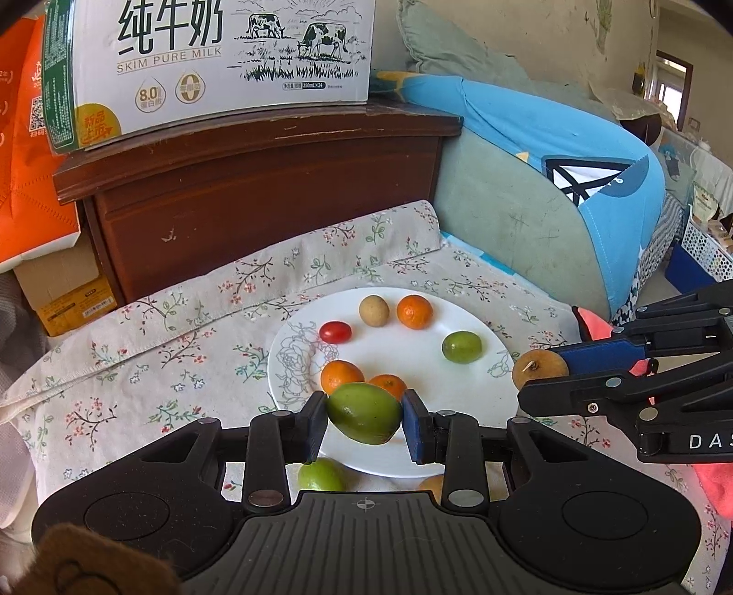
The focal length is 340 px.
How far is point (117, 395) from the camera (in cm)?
22.4
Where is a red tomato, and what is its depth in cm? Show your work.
Location: (334, 333)
Edges: (319, 332), (351, 332)
Apparent size = 351 - 319 = 32 px
Physical size: about 2.7 cm
Distance from the camera = focal length * physical size / apparent size = 340 * 2.7 / 32 = 28.7 cm
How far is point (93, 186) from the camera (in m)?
0.192
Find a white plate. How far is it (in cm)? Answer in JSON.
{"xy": [479, 389], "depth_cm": 26.2}
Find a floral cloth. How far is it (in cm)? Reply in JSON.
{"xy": [179, 356], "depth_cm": 27.1}
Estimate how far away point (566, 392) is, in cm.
12.4
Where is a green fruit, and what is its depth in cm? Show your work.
Location: (365, 412)
Edges: (334, 391), (394, 433)
Apparent size = sqrt((394 - 334)^2 + (433 - 391)^2) = 73 px
Physical size: about 3.1 cm
Distance from the camera = focal length * physical size / apparent size = 340 * 3.1 / 73 = 14.4 cm
